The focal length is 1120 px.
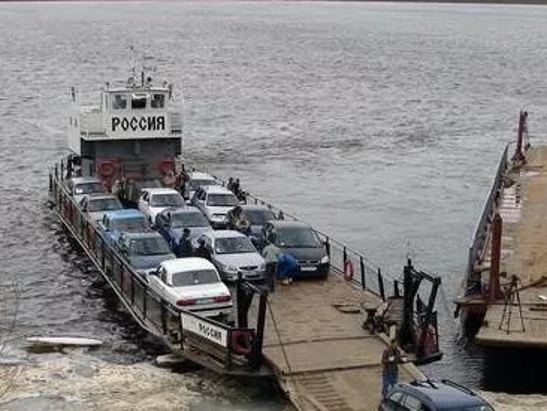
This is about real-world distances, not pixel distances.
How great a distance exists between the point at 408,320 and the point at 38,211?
26317mm

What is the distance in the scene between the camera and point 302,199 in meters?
49.1

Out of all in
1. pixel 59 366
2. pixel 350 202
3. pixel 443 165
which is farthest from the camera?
pixel 443 165

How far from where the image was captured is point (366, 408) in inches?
808

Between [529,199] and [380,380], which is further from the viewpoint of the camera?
[529,199]

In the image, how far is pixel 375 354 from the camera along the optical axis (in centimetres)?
2313

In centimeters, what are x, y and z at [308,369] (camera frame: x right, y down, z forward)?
(70, 327, 2229)

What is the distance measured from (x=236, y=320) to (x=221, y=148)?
133ft

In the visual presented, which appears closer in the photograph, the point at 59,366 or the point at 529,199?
the point at 59,366

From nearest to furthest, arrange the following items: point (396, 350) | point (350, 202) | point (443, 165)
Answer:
point (396, 350) → point (350, 202) → point (443, 165)

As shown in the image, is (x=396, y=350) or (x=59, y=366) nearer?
(x=396, y=350)

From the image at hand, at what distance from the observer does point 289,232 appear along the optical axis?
99.1 ft

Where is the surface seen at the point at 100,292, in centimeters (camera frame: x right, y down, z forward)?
(-521, 263, 3448)

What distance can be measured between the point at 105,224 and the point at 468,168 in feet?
95.5

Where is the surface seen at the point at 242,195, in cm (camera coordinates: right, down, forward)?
(-106, -36, 3945)

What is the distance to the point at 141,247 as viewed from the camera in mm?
30916

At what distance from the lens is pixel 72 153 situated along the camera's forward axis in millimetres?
46086

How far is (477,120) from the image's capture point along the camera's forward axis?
256 ft

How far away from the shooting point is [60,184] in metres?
43.8

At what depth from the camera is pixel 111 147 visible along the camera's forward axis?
43315 mm

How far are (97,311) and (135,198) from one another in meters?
8.91

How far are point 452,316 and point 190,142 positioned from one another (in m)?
36.1

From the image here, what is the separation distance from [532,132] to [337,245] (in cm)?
3706
